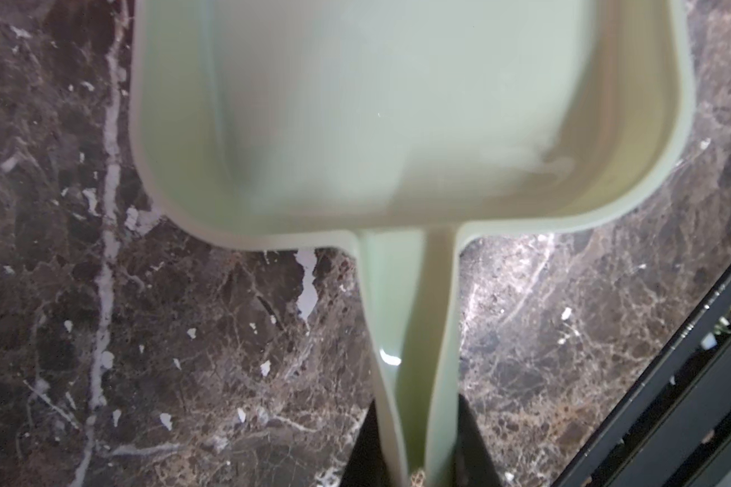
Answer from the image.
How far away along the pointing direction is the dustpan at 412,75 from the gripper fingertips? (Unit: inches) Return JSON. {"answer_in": 1.8}
